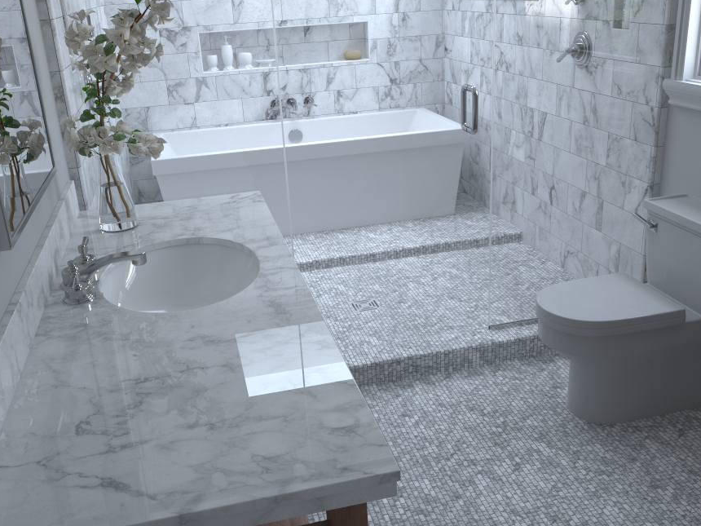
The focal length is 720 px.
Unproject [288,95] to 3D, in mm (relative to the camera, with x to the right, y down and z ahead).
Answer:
(-547, -1492, 6396)

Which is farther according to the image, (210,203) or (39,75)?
(210,203)

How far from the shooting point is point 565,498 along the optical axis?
2294mm

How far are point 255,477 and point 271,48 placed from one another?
5903mm

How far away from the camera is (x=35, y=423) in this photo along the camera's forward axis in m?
1.25

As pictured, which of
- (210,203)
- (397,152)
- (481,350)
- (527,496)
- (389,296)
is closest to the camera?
(527,496)

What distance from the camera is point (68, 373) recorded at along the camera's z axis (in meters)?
1.42

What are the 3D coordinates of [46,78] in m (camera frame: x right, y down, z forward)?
(-0.96, -0.58, 2.28)

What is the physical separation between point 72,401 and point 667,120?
258 cm

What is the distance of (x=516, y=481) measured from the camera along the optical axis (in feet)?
7.81

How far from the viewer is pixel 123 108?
647cm

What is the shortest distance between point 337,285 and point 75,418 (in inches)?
153

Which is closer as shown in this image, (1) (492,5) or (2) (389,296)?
(2) (389,296)

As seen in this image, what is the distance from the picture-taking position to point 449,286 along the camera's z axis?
5.19 metres

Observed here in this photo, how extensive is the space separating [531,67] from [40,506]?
5.49m

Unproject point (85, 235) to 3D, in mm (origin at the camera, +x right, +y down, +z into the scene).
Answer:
(-812, -85, 2213)

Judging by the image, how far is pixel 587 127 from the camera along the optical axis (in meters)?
5.50

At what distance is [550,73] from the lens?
18.7ft

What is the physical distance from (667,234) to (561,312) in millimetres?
544

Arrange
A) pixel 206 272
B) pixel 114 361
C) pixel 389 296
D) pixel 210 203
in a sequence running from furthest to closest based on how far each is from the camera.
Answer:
pixel 389 296
pixel 210 203
pixel 206 272
pixel 114 361

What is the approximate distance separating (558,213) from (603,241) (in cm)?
40

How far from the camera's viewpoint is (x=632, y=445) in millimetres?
2526

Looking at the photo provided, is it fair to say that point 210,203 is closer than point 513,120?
Yes
